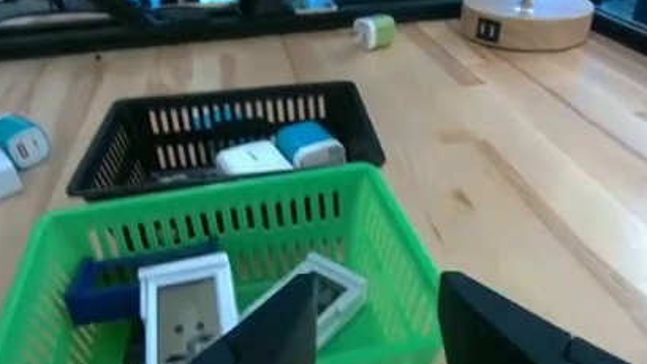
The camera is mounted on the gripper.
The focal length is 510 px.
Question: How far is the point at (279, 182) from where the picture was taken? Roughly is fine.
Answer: 9 inches.

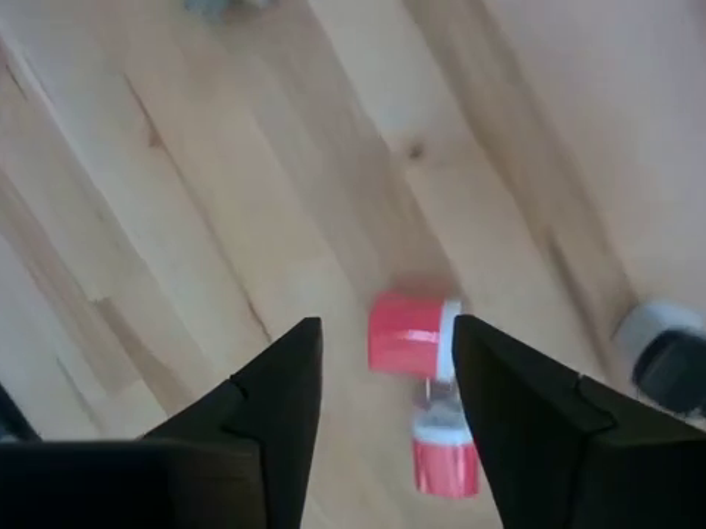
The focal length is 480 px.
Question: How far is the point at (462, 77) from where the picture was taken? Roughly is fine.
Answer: 7 inches.

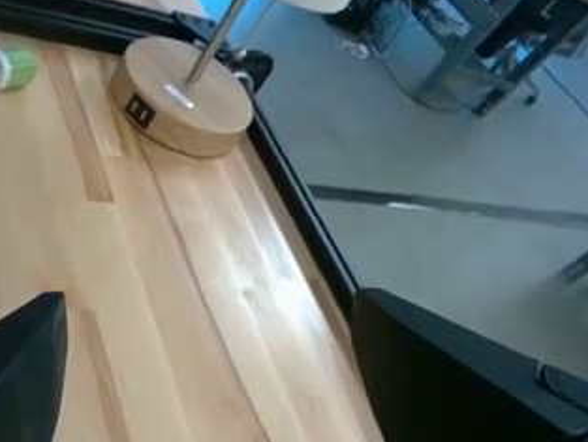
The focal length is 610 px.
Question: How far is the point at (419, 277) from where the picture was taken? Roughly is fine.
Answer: 91 inches.

